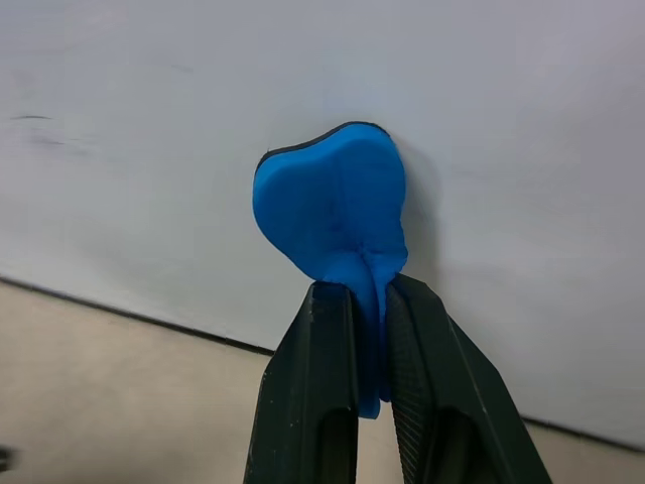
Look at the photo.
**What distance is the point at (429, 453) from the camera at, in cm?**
6.5

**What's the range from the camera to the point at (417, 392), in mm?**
65

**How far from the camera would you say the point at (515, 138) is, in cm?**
8.9

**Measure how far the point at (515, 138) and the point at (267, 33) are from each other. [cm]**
6.0

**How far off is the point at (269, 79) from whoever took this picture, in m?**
0.093

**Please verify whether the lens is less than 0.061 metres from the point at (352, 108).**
Nope

